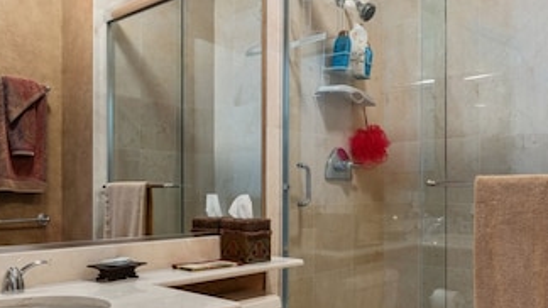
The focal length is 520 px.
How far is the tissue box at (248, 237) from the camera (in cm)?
172.8
